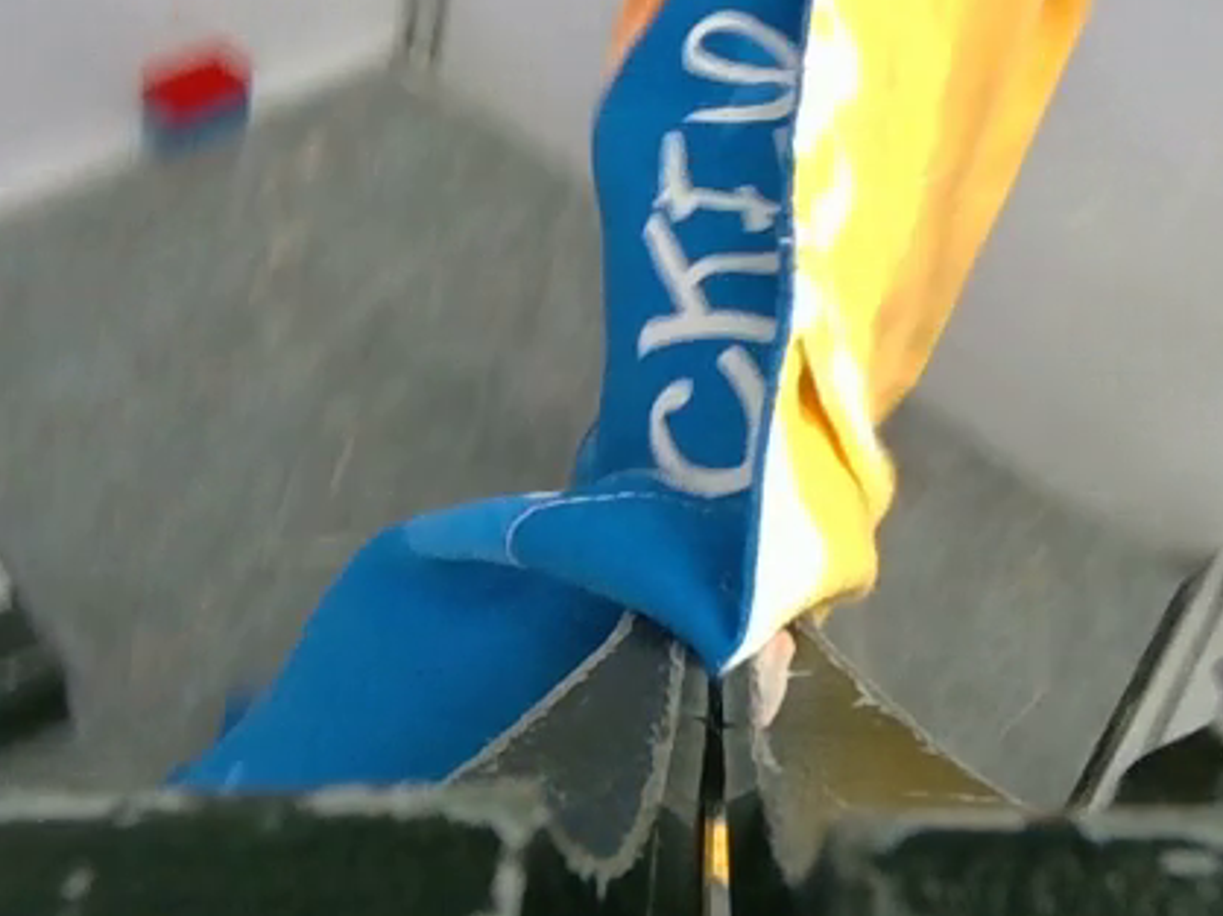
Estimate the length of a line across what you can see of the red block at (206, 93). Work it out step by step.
Physical size ≈ 7.4 cm
Edges: (144, 114), (250, 79)
Size in pixels = √((250 − 144)² + (114 − 79)²) = 112 px
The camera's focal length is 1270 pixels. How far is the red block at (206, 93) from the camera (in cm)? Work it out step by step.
Distance from the camera = focal length × physical size ÷ size in pixels = 1270 × 7.4 ÷ 112 = 83.9 cm
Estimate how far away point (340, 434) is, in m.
0.716
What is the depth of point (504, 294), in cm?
83.6
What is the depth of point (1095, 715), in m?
0.717
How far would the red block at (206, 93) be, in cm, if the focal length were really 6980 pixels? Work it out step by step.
Distance from the camera = focal length × physical size ÷ size in pixels = 6980 × 7.4 ÷ 112 = 461.2 cm
